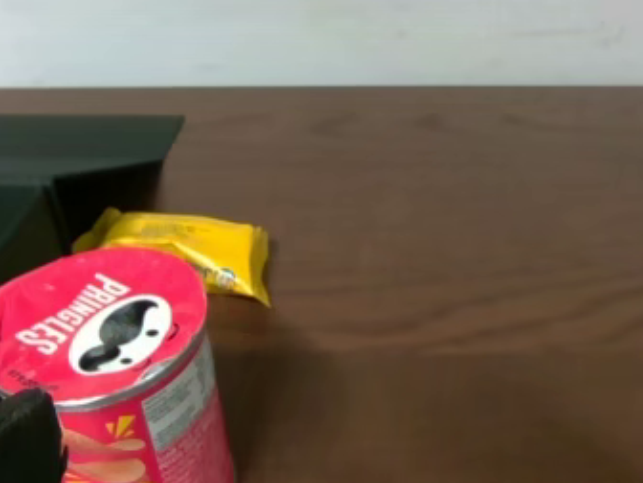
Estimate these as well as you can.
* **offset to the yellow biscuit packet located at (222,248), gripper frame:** Left: 2.9 inches, down: 3.6 inches, forward: 9.2 inches
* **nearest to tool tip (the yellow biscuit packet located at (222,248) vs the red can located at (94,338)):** The red can
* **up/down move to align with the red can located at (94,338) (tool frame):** Down: 1.7 inches
